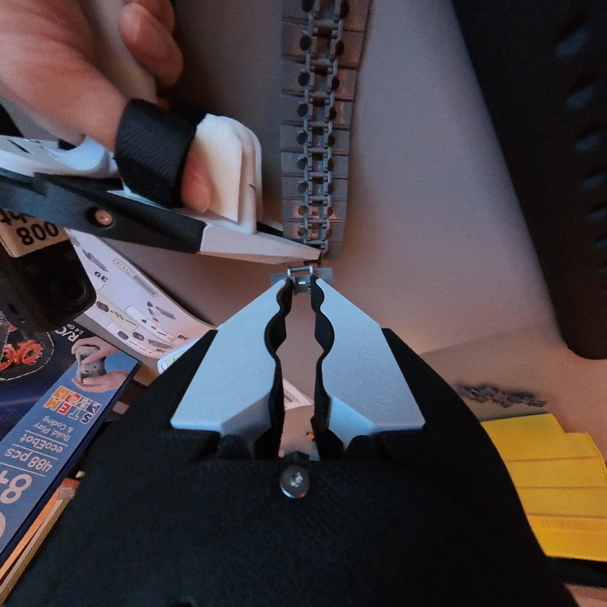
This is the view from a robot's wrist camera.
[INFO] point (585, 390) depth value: 0.268 m.
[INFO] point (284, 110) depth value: 0.132 m.
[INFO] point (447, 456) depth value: 0.057 m.
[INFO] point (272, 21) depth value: 0.120 m.
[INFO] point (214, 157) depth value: 0.108 m.
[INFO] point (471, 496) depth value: 0.051 m.
